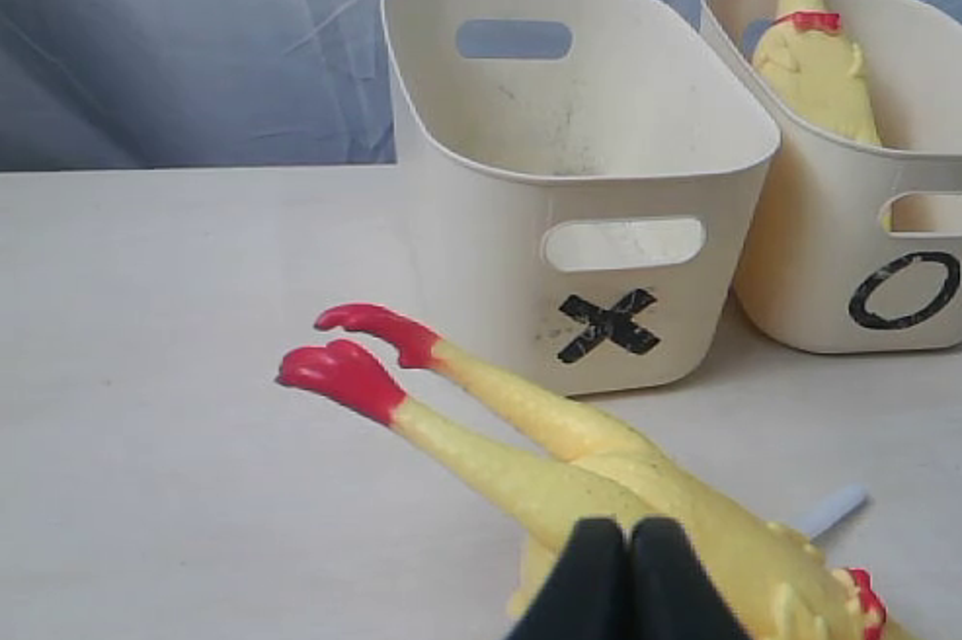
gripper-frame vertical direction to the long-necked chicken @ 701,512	Down
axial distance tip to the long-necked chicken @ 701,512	0.182 m
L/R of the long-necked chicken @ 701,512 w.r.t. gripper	Right
